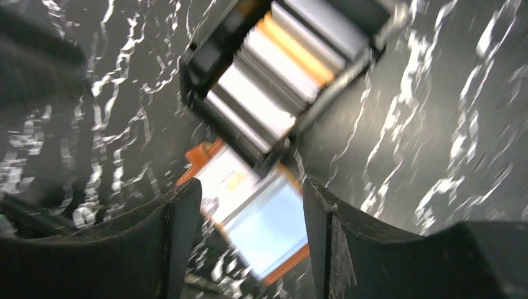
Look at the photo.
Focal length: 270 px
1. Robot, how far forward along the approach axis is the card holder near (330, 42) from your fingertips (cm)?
14.2 centimeters
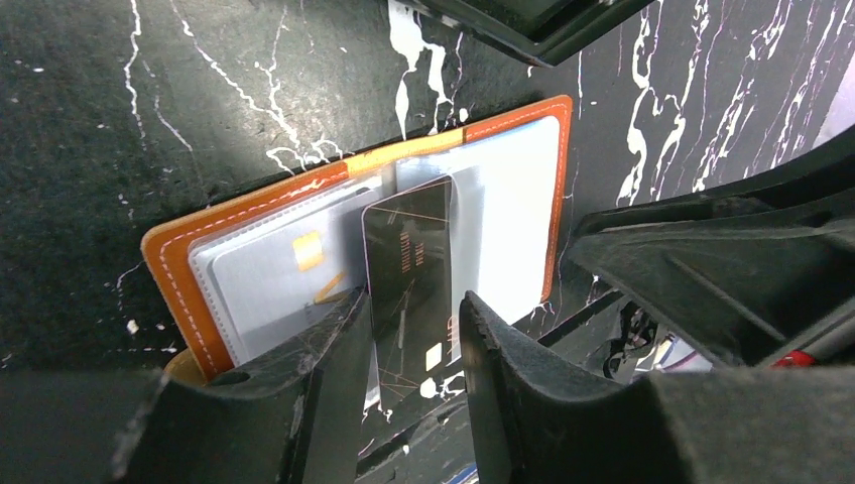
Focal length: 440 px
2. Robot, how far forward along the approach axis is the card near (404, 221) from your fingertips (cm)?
1.3 centimeters
